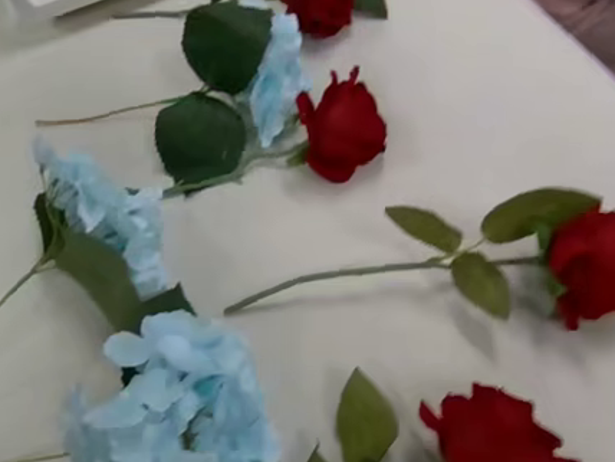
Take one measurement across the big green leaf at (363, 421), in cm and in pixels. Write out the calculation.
Physical size ≈ 3.9 cm
Endpoints: (336, 428), (393, 414)
Size in pixels = √((393 - 336)² + (428 - 414)²) = 59 px
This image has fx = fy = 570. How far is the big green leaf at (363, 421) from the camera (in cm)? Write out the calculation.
Depth = focal length × physical size / size in pixels = 570 × 3.9 / 59 = 37.7 cm
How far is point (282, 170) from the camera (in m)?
0.536
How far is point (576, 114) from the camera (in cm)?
50.8
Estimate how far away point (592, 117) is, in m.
0.504
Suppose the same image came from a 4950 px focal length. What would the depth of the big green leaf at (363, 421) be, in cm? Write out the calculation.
Depth = focal length × physical size / size in pixels = 4950 × 3.9 / 59 = 327.2 cm
